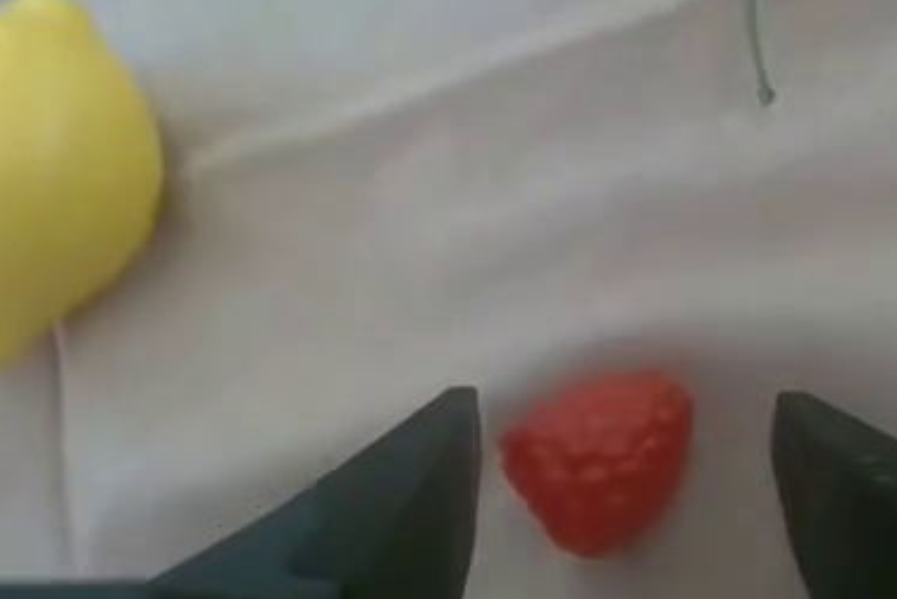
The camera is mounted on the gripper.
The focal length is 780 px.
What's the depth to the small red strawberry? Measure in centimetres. 10.5
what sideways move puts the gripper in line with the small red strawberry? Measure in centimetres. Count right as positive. -0.5
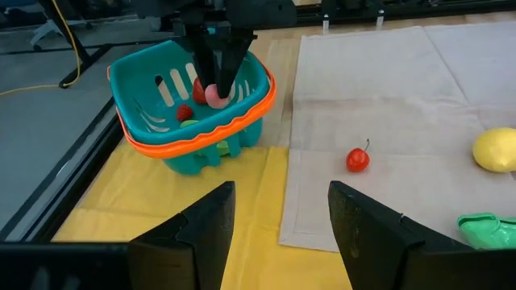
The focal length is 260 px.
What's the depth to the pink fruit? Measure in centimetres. 31.6
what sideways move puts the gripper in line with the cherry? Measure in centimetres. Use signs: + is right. +9.4
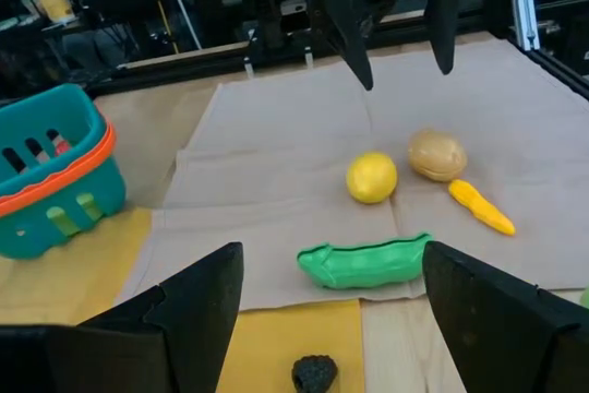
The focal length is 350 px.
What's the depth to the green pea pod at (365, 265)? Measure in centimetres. 23.8
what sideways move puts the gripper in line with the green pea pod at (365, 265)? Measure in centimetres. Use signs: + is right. +3.5
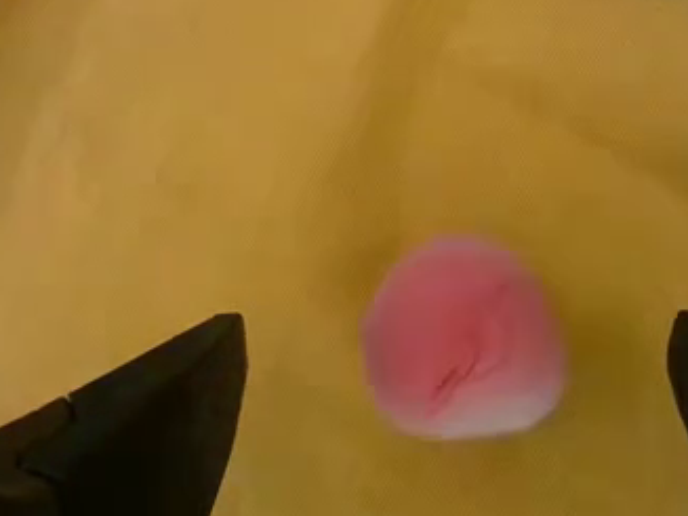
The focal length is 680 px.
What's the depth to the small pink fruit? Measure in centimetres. 9.8
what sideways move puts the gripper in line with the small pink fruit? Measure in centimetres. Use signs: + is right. +0.2
